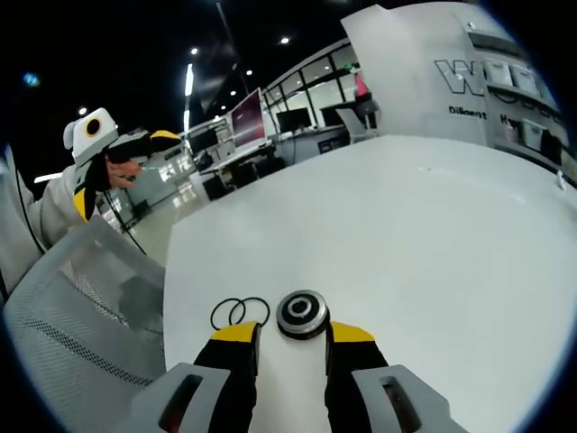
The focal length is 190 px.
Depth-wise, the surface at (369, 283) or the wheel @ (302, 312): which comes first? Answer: The wheel @ (302, 312)
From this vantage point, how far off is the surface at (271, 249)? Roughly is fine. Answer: ~26 centimeters
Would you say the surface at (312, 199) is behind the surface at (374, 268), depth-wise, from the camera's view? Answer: Yes
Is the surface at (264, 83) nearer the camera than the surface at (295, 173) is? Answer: No
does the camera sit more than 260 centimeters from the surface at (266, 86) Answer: Yes
